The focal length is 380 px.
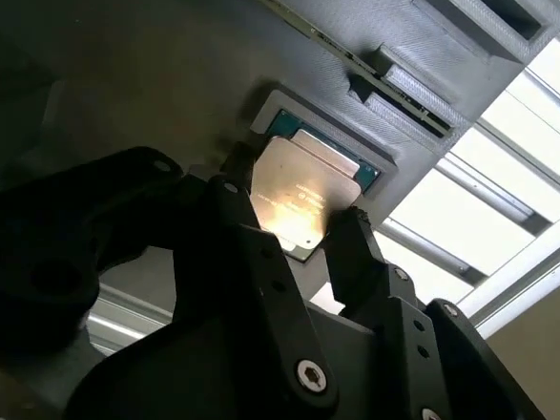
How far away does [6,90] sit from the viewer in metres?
0.123

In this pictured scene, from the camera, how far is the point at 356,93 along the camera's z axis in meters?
0.137

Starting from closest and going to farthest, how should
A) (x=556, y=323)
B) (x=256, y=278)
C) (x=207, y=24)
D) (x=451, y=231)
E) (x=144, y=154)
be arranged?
(x=256, y=278) → (x=144, y=154) → (x=207, y=24) → (x=451, y=231) → (x=556, y=323)

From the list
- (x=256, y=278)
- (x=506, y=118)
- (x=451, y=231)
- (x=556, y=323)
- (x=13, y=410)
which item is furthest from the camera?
(x=556, y=323)

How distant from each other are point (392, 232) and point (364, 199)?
34 millimetres

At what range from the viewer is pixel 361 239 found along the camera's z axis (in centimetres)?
13.5

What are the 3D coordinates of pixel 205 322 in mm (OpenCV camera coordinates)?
(-15, 22, 74)

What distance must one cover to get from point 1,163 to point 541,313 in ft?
0.973

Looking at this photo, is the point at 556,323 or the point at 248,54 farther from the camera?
the point at 556,323

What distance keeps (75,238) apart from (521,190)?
18.1 cm

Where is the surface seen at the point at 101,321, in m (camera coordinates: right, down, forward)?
(-0.103, 0.064, 0.216)

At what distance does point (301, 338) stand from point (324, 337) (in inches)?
0.58

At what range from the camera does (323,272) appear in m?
0.187

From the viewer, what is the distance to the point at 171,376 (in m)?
0.061

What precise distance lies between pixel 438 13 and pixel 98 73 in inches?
4.78

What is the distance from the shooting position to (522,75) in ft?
0.474

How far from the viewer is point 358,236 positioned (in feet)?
0.450

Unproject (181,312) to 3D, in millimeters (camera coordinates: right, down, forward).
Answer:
(-23, 24, 88)

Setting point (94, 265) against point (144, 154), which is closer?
point (94, 265)

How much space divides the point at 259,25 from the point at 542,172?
13.9 cm

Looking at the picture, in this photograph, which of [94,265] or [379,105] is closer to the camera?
[94,265]

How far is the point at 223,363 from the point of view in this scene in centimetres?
6.8

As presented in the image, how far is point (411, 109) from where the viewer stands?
4.81 inches
